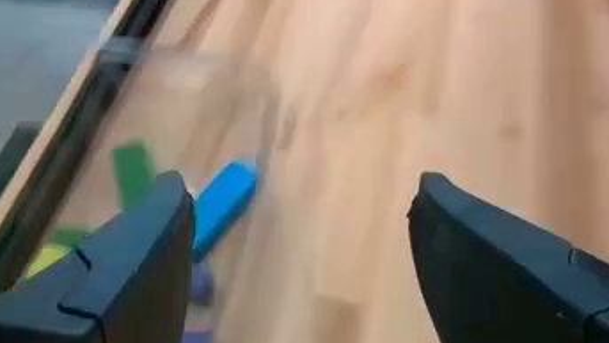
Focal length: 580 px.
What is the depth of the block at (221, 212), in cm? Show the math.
Actual size ≈ 2.9 cm
Edge pixels: (200, 194), (233, 222)
Apparent size = √((233 − 200)² + (222 − 194)²) = 43 px
Distance = focal length × actual size ÷ apparent size = 580 × 2.9 ÷ 43 = 39.1 cm
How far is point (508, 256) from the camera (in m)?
0.07
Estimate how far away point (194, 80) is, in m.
0.47
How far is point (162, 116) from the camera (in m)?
0.45
